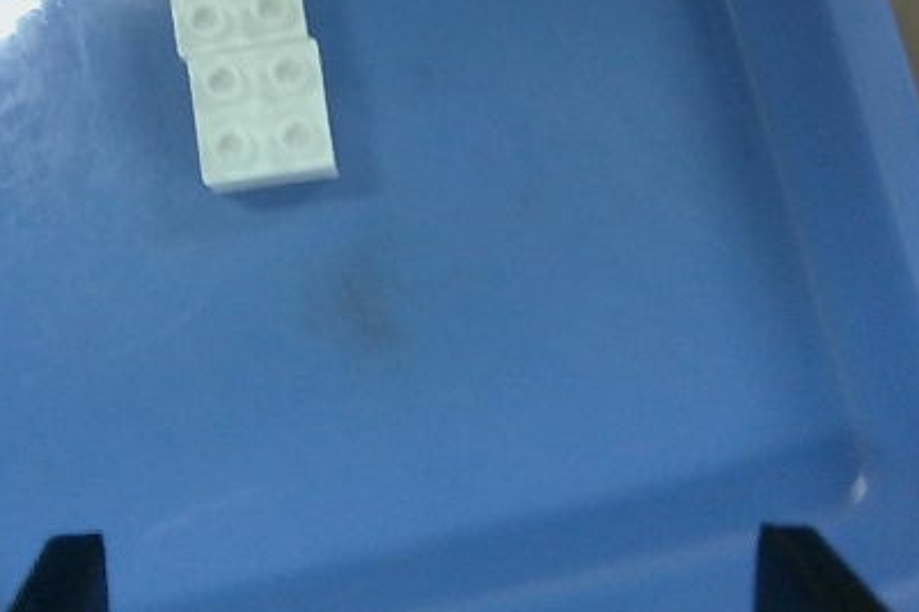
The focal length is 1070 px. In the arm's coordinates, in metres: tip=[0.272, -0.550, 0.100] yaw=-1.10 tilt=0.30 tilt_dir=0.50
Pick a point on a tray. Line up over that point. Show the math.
Tray: at (425, 434)
Going straight down, the gripper lands at: (402, 486)
Offset right in the picture ≈ 0.006 m
Offset up in the picture ≈ 0.012 m
Picture right, in the arm's axes = (cos(yaw), sin(yaw)) = (cos(-1.10), sin(-1.10)) = (0.454, -0.891)
Picture up, in the arm's axes = (-sin(yaw), cos(yaw)) = (0.891, 0.454)
Move = offset right × picture right + offset up × picture up = 0.006 × (0.454, -0.891) + 0.012 × (0.891, 0.454) = (0.013, 0.000) m
Target = tip + move = (0.272, -0.550) + (0.013, 0.000) = (0.285, -0.550) m
Distance to move = √(0.013² + 0.000²) = 0.013 m
Lined up already (within 0.02 m)? 0.013 < 0.02, so yes
